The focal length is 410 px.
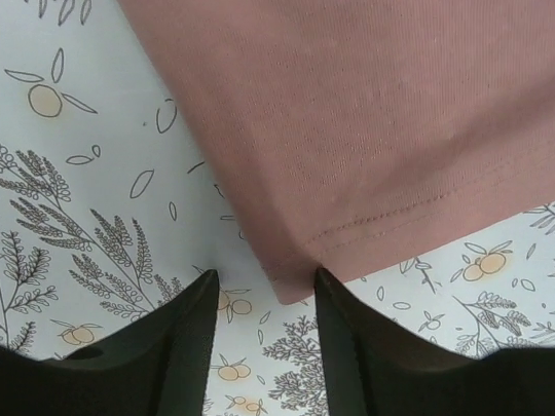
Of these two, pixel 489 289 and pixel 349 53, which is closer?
pixel 349 53

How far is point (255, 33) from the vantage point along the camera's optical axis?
0.347ft

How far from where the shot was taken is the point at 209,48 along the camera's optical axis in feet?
0.350

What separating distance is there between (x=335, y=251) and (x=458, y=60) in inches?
2.79

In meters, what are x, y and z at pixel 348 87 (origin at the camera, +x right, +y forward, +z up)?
(0.020, 0.115, 0.034)

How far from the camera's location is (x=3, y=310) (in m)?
0.155

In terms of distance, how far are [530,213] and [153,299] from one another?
142mm

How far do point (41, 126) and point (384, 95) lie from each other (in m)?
0.100

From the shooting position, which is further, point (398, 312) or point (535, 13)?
point (398, 312)

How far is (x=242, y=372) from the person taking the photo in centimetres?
18.2

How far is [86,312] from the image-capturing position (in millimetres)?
157

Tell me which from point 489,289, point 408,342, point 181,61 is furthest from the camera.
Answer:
point 489,289

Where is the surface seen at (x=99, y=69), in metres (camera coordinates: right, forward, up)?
(-0.048, 0.109, 0.037)

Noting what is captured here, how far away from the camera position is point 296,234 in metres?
0.139

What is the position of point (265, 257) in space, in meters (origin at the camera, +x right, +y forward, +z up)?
(-0.004, 0.144, -0.018)

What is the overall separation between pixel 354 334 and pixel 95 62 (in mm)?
95

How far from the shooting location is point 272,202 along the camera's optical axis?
13.2 centimetres

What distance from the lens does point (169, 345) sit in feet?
0.255

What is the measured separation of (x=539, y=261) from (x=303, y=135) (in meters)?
0.106

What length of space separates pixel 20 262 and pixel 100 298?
0.102ft

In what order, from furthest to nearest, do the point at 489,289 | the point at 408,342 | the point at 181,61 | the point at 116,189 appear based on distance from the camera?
the point at 489,289 > the point at 116,189 > the point at 181,61 > the point at 408,342

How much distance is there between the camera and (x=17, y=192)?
0.417 ft

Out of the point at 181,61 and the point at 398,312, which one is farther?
the point at 398,312
